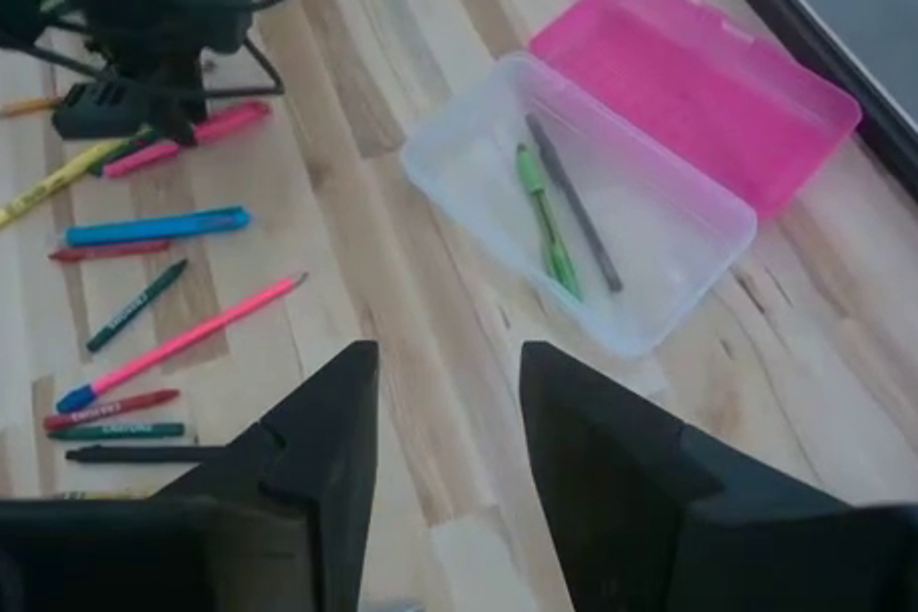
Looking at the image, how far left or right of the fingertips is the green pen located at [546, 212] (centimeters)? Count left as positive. -10.1
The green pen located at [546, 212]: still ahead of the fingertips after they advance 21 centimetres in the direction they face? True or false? true
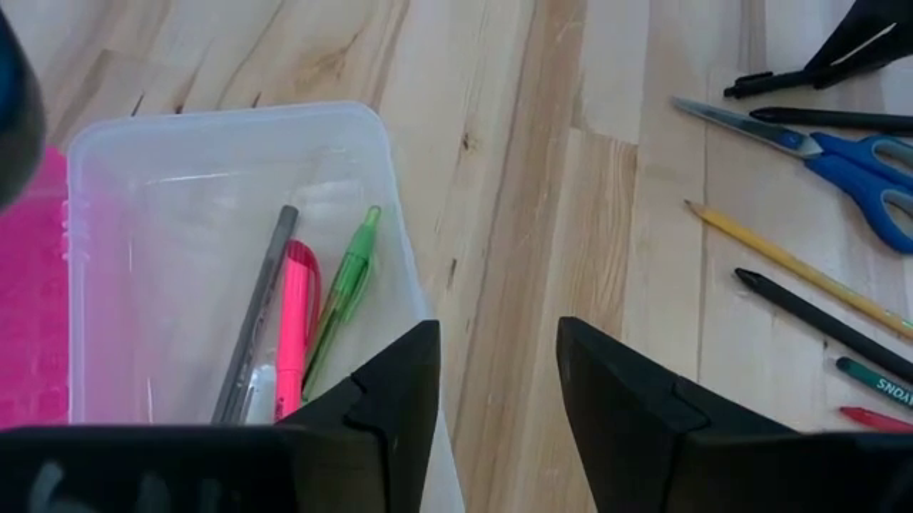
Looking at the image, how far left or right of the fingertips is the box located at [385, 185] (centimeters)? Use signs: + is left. +4.6
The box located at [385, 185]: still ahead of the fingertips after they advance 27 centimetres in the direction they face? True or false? false
